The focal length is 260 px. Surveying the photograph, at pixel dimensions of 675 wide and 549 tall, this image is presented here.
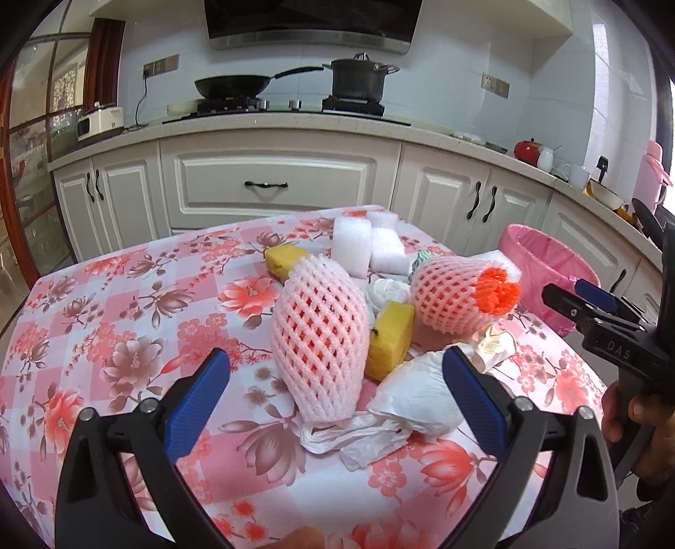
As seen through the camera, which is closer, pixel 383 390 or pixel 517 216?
pixel 383 390

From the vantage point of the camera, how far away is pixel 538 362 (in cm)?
24.5

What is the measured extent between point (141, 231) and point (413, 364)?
102.6 centimetres

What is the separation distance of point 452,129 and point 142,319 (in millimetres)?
1398

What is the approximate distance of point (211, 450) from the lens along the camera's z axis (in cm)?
15.0

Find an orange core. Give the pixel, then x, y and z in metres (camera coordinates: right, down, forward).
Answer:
(498, 291), at (0.133, 0.011, 0.183)

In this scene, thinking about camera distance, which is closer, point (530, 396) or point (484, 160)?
point (530, 396)

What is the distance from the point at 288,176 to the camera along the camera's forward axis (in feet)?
2.257

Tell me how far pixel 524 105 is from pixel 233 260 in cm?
159.3

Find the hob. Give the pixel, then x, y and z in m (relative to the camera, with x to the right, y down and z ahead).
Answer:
(295, 101), at (-0.117, -0.515, 0.631)

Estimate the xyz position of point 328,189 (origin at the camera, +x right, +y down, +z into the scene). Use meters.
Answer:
(-0.022, -0.251, 0.711)

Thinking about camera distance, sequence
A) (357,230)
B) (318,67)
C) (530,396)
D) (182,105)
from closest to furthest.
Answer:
(530,396) → (357,230) → (318,67) → (182,105)

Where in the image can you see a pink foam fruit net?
(319, 342)

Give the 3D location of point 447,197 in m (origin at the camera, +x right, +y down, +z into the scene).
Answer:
(0.339, -0.243, 0.713)

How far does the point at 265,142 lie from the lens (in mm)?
622

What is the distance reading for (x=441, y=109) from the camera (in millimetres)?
1006

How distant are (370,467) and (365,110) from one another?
0.933 metres

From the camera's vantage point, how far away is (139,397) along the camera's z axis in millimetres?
169

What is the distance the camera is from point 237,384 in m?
0.204

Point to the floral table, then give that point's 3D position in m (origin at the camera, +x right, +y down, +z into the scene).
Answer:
(127, 321), at (-0.250, 0.052, 0.234)

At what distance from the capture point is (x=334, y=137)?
24.26 inches
